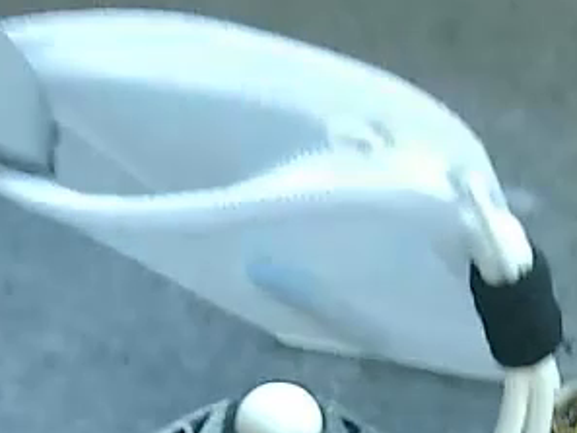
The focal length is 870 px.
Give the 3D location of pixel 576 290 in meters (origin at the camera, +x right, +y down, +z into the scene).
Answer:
(0.122, 0.031, 0.367)

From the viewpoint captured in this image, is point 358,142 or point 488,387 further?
point 488,387

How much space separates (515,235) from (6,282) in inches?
13.23

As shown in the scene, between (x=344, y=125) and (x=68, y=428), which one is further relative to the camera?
(x=68, y=428)

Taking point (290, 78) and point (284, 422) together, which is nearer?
point (284, 422)

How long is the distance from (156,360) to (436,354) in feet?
0.448

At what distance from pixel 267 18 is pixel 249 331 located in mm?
213

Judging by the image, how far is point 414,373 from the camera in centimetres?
36.2

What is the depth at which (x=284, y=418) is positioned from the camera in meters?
0.123

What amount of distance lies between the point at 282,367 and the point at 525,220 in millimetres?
129

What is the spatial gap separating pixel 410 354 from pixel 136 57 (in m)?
0.195

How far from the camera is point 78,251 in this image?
45.5 cm

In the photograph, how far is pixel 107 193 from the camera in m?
0.237

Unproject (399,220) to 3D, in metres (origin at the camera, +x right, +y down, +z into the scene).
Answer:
(0.024, 0.001, 0.186)

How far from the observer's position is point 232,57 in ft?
0.616

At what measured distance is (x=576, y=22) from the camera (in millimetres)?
461

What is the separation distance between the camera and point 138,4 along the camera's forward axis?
0.566 meters

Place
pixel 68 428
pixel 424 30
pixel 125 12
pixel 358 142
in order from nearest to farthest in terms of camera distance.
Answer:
pixel 358 142 < pixel 68 428 < pixel 424 30 < pixel 125 12

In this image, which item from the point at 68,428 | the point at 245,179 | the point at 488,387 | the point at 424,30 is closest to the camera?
the point at 245,179

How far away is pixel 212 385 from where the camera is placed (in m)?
0.385

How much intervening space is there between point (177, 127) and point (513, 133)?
0.260 meters

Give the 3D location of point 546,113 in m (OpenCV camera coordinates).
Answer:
(0.127, -0.051, 0.429)

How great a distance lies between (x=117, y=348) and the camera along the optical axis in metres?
0.411
